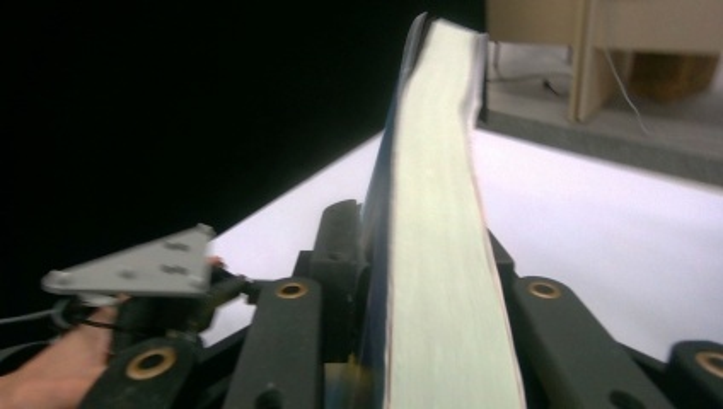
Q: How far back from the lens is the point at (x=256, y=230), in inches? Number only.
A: 19.5
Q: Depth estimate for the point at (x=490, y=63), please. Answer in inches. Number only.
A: 91.9
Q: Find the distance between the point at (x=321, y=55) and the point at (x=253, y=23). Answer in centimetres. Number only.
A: 26.4
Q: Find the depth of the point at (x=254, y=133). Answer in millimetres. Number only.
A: 1263
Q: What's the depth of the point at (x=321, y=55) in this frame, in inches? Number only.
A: 51.9
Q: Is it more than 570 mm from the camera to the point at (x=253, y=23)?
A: yes
